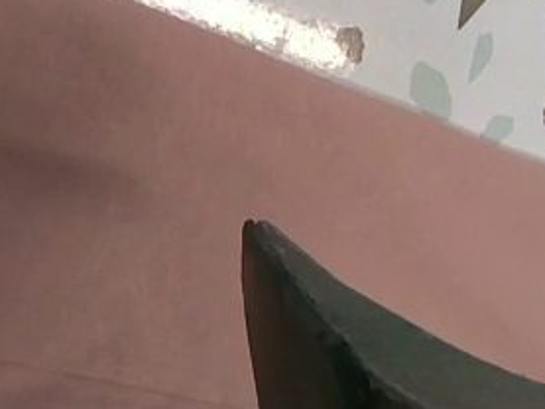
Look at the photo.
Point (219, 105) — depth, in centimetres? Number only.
20.2

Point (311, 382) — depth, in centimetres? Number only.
9.6

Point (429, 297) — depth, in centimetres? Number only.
25.1

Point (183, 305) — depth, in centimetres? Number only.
21.4

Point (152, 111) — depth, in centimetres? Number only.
19.4

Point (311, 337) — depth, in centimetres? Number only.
9.5

